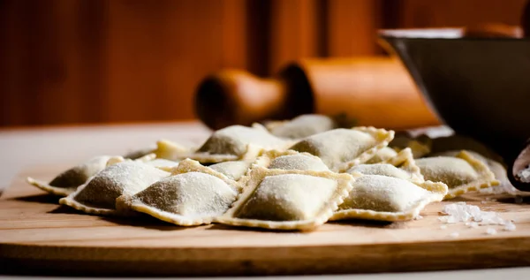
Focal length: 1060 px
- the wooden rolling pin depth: 74.1 cm.
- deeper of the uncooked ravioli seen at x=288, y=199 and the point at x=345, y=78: The point at x=345, y=78.
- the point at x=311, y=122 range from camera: 62.3 cm.
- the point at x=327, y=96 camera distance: 74.5 cm.
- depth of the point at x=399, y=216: 46.5 cm.
